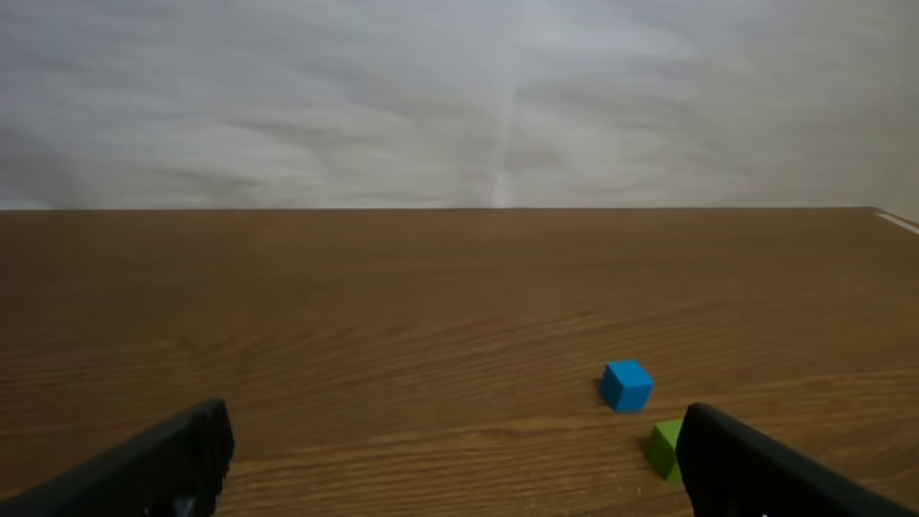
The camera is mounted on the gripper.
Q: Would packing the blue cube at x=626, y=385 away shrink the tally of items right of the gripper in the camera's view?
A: Yes.
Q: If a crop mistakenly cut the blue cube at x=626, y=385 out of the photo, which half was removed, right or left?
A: Right.
